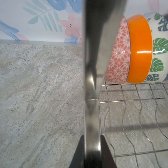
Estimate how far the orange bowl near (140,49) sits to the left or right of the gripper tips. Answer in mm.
right: 67 millimeters

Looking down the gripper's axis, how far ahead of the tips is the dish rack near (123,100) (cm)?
14.3 centimeters

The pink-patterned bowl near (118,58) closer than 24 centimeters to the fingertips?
yep

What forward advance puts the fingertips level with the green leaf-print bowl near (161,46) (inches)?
3.2 inches

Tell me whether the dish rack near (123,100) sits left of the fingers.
nope

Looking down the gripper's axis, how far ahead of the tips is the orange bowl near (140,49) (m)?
0.080 meters

